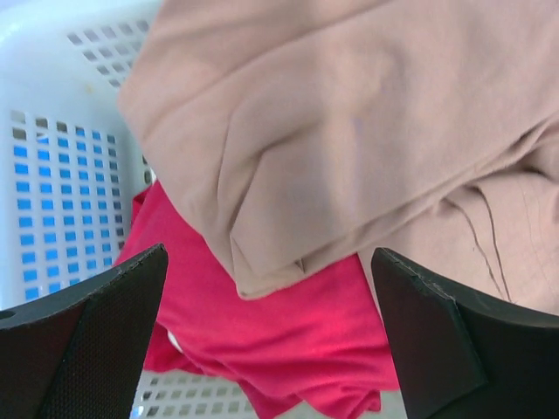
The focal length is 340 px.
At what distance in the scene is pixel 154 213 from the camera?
21.6 cm

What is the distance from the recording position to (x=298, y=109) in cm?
16.0

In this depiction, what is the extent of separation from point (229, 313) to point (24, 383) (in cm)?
14.7

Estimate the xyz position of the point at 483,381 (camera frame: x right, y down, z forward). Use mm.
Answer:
(44, 37, 73)

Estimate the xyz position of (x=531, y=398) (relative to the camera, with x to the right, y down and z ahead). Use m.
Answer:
(0.047, 0.035, 0.063)

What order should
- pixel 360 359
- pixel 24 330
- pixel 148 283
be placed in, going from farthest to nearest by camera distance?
pixel 360 359 > pixel 148 283 > pixel 24 330

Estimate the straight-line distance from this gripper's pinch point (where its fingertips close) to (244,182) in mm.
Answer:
42

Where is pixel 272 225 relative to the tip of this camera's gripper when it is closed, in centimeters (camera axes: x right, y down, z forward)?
(-0.1, -1.1, 1.9)

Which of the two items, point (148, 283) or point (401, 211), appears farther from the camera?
point (401, 211)

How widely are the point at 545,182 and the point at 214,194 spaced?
0.161 meters

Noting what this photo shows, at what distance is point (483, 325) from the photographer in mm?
74

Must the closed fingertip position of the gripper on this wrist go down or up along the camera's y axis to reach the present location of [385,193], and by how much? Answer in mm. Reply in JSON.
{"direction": "up", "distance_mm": 27}

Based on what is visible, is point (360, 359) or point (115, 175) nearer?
point (360, 359)

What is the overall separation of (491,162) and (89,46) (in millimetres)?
246

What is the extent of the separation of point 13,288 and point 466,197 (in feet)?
0.809

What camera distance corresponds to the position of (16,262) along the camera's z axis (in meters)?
0.194

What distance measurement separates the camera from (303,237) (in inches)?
6.54

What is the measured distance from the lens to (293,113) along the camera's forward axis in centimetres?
16.0

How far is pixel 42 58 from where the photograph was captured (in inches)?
8.22

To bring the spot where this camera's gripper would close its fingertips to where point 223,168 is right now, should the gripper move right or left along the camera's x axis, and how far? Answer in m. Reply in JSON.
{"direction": "left", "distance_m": 0.025}

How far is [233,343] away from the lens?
205 millimetres

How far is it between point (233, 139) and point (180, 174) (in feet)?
0.130

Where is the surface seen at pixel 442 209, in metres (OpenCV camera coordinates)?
(0.078, -0.001, 0.164)

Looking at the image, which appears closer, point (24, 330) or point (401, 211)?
point (24, 330)

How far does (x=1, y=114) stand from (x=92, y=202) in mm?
74

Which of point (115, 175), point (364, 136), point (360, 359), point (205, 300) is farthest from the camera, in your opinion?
point (115, 175)

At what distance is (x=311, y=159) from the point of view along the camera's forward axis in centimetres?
16.2
